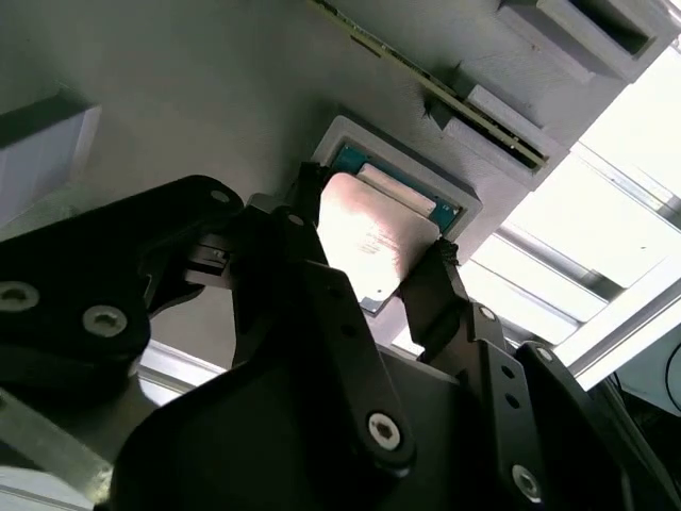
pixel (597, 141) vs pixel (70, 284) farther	Pixel (597, 141)
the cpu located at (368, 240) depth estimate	5.6 inches
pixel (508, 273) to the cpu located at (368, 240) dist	2.9 inches
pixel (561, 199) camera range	6.3 inches
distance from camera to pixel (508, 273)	7.1 inches
